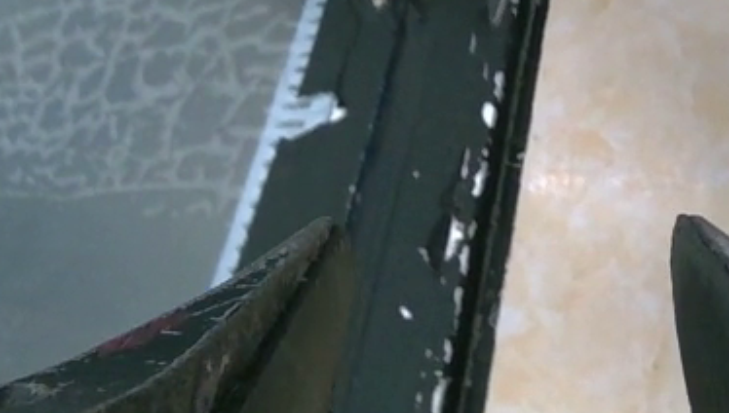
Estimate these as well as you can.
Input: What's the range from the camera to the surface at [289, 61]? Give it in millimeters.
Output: about 454 millimeters
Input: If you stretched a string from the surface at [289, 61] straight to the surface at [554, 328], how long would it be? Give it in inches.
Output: about 8 inches
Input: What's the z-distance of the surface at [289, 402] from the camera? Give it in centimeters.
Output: about 12 centimeters
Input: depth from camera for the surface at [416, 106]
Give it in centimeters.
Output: about 40 centimeters
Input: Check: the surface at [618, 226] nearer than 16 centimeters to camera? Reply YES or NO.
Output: NO
